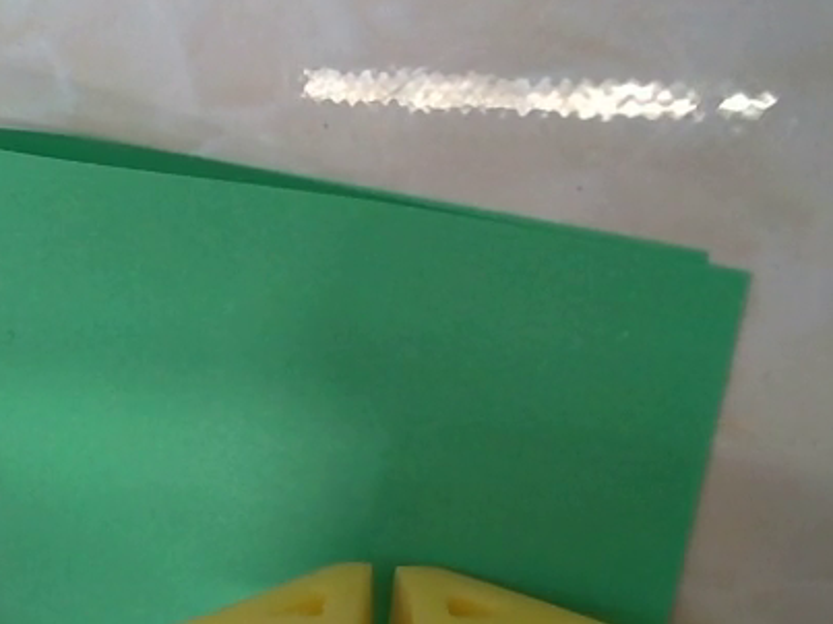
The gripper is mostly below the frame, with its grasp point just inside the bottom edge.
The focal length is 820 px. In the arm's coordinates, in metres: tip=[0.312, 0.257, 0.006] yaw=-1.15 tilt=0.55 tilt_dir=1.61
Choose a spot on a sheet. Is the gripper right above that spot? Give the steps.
Sheet: at (325, 389)
Going straight down, the gripper lands at: (392, 600)
Error right in the image ≈ -0.007 m
Error up in the image ≈ 0.026 m
Image right, in the arm's axes = (cos(yaw), sin(yaw)) = (cos(-1.15), sin(-1.15)) = (0.408, -0.913)
Image up, in the arm's axes = (-sin(yaw), cos(yaw)) = (0.913, 0.408)
Move = error right × image right + error up × image up = -0.007 × (0.408, -0.913) + 0.026 × (0.913, 0.408) = (0.021, 0.017) m
Target = tip + move = (0.312, 0.257) + (0.021, 0.017) = (0.333, 0.274) m
Distance to move = √(0.021² + 0.017²) = 0.027 m
Lined up (within 0.02 m)? 0.027 ≥ 0.02, so no
